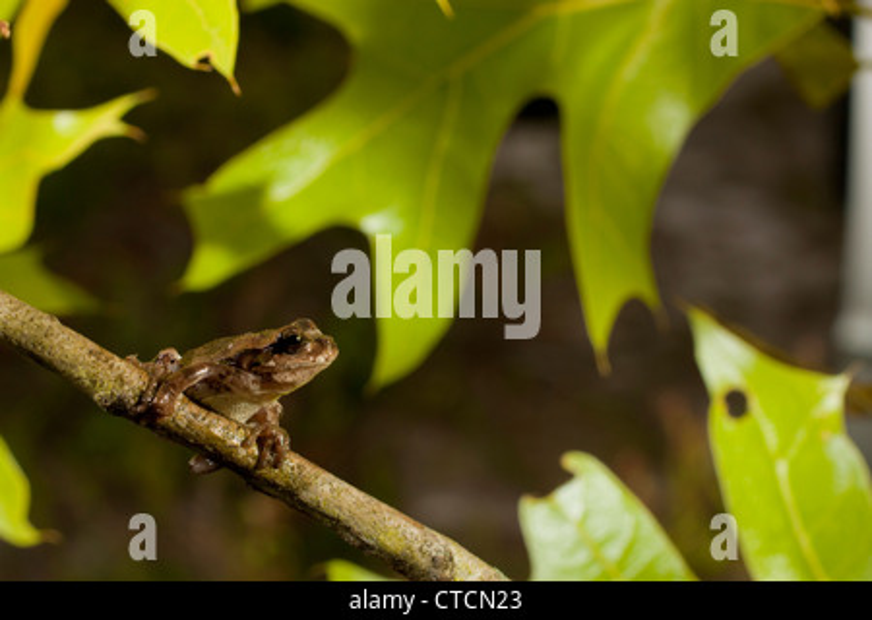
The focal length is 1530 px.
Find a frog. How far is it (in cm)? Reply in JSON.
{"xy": [241, 382], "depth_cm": 23.8}
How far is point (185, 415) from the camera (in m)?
0.225
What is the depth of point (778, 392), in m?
0.336
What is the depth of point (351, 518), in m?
0.231
